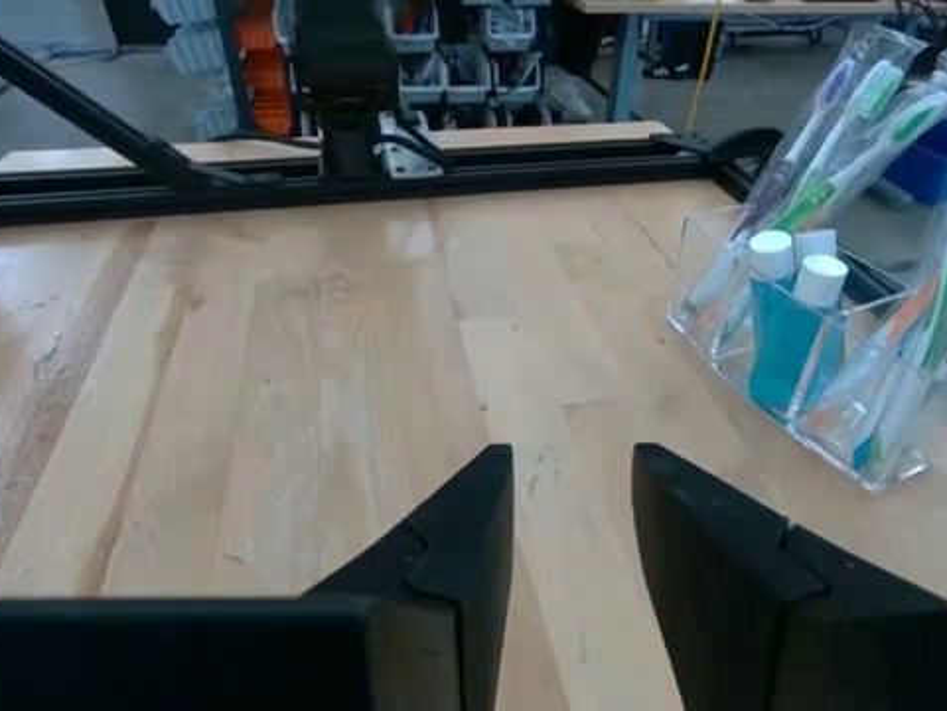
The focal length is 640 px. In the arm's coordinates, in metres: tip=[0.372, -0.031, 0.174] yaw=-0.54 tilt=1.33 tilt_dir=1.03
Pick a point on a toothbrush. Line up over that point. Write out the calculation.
Toothbrush: at (707, 289)
Going straight down, the gripper lands: below the image
Error right in the image ≈ 0.114 m
Error up in the image ≈ 0.284 m
Image right, in the arm's axes = (cos(yaw), sin(yaw)) = (cos(-0.54), sin(-0.54)) = (0.858, -0.514)
Image up, in the arm's axes = (-sin(yaw), cos(yaw)) = (0.514, 0.858)
Move = error right × image right + error up × image up = 0.114 × (0.858, -0.514) + 0.284 × (0.514, 0.858) = (0.244, 0.185) m
New position = tip + move = (0.372, -0.031) + (0.244, 0.185) = (0.616, 0.154) m
Length of the move = √(0.244² + 0.185²) = 0.306 m
Already lined up (within 0.02 m)? 0.306 ≥ 0.02, so no
